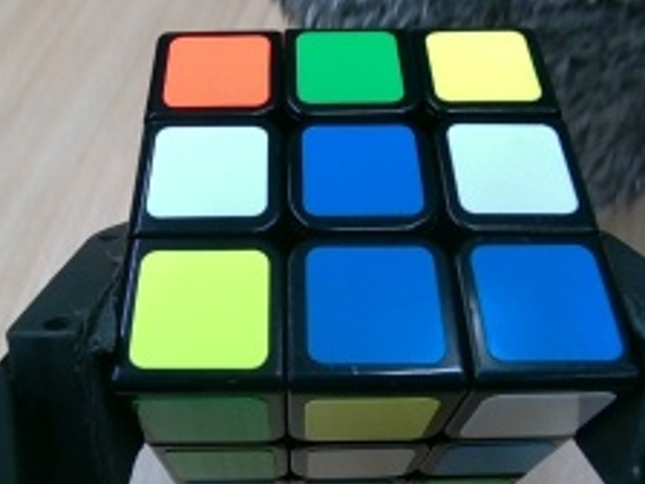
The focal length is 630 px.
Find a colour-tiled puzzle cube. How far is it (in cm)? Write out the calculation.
Pixel: (375, 350)
Edges: (127, 268), (605, 263)
Apparent size = sqrt((605 - 127)^2 + (268 - 263)^2) = 478 px
Real size: about 5.8 cm
Depth = focal length * real size / apparent size = 630 * 5.8 / 478 = 7.6 cm
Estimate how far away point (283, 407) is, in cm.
7.3
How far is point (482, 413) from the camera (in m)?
0.07
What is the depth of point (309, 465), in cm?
9.1
